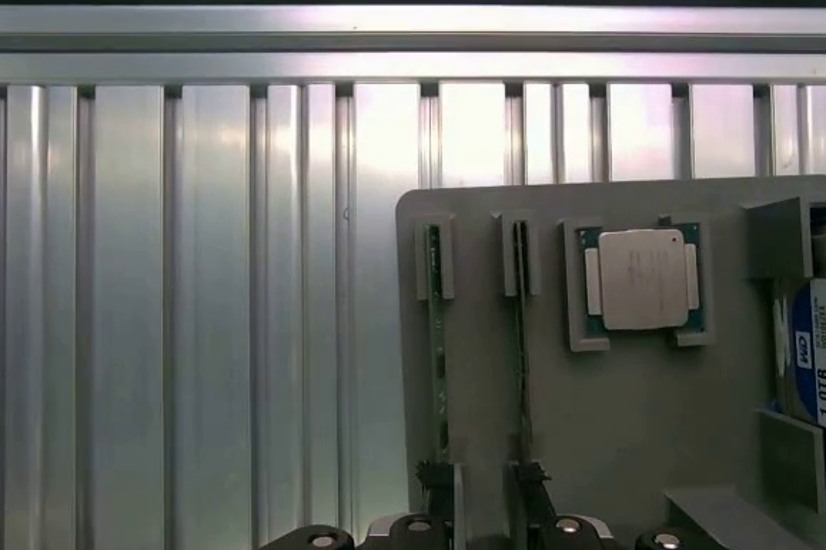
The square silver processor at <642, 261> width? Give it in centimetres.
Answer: 3.7 centimetres
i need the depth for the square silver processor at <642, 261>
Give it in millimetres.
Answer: 241 millimetres
